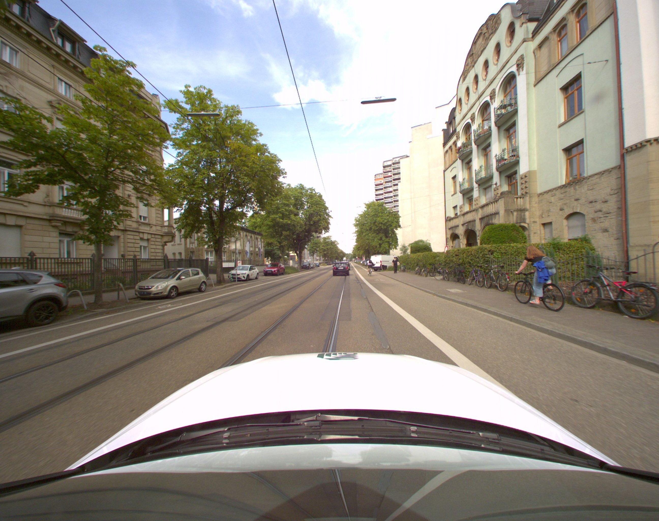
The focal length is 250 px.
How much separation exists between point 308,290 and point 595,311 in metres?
10.5

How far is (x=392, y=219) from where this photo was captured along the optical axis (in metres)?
43.4

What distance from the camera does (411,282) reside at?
15915mm

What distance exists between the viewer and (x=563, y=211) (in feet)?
45.9

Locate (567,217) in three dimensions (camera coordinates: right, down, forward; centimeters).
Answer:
(1311, -232, 1387)

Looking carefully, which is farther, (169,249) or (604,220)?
(169,249)

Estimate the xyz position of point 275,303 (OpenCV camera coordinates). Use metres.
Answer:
(-2.22, 1.65, 9.34)

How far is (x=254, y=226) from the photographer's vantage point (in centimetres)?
6473

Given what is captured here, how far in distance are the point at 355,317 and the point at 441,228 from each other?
3405 centimetres

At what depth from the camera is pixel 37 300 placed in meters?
7.03

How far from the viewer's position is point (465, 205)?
81.9 ft

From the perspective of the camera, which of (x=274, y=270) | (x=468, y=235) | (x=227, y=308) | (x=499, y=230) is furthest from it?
(x=274, y=270)

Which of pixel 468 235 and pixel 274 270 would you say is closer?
pixel 468 235

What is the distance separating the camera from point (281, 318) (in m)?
6.81

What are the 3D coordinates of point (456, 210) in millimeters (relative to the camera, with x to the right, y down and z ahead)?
(14159, -5558, 28550)

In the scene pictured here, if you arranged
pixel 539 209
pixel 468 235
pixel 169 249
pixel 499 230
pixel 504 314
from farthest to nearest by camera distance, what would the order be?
pixel 169 249 → pixel 468 235 → pixel 539 209 → pixel 499 230 → pixel 504 314

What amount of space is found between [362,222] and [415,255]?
128ft

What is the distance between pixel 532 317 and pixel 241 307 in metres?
8.46

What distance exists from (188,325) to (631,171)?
17.6m

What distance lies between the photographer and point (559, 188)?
46.5ft

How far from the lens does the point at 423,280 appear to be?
16998 mm

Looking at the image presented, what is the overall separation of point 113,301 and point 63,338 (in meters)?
7.06

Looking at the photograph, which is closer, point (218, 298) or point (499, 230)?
point (218, 298)
